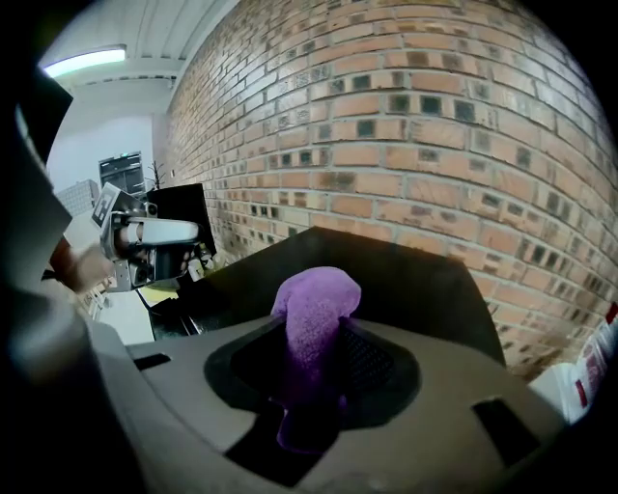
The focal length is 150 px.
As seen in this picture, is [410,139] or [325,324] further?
[410,139]

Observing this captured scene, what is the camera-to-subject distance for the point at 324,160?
0.354 meters

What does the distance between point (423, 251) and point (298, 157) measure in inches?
16.43

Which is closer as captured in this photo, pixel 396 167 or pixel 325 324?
pixel 325 324

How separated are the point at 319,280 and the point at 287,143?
17.62 inches

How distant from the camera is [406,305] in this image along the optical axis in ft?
0.523

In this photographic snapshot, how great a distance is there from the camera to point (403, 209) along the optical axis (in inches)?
11.53

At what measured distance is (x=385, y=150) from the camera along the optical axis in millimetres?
266

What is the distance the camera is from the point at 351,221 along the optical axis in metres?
0.376

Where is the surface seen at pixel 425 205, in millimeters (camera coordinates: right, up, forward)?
(248, 81, 261)

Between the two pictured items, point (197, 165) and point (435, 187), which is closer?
point (435, 187)

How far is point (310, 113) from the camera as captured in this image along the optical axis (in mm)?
319

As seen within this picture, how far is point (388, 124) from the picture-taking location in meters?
0.240

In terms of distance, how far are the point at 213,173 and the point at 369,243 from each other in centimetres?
90.6

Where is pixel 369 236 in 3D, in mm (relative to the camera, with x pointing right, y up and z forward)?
(155, 15, 365)

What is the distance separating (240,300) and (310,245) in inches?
7.16

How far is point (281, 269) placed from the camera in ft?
0.746

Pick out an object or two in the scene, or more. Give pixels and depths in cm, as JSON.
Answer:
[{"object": "cloth", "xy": [315, 310], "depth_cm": 8.5}]
